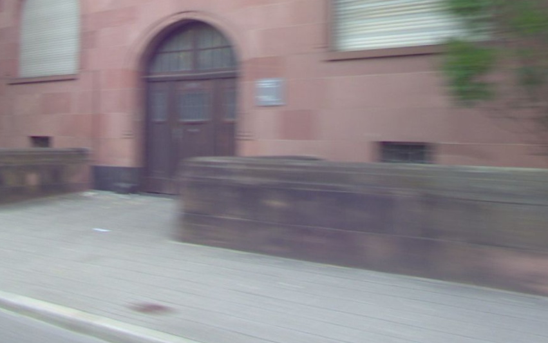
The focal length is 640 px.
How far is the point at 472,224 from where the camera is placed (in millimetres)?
6229

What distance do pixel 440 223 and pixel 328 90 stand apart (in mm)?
4095

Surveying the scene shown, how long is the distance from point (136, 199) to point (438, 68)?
5570mm

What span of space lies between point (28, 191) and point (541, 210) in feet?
27.6

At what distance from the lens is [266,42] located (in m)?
10.6

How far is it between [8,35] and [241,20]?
650cm

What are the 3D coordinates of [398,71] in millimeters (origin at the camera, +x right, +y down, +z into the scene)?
(1718, -1380, 9552)

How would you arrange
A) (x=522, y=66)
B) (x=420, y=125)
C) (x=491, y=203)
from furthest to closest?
1. (x=420, y=125)
2. (x=522, y=66)
3. (x=491, y=203)

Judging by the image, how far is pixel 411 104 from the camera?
948 centimetres

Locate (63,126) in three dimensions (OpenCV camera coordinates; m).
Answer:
(-4.44, -0.90, 13.12)

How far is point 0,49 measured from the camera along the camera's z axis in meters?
14.2

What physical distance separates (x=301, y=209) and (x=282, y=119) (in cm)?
372

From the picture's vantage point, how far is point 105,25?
12493mm

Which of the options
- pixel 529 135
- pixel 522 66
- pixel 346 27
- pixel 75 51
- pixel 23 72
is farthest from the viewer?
pixel 23 72

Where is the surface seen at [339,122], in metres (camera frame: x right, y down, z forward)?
(0.95, -0.72, 10.02)

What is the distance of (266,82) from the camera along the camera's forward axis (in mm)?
10617

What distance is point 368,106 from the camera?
976 cm

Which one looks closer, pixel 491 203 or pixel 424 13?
pixel 491 203

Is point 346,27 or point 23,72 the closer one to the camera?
point 346,27

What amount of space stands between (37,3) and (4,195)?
17.3ft

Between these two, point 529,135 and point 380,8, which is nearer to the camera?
point 529,135

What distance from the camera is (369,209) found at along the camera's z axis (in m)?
6.74

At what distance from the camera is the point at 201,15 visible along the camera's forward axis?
36.9 feet
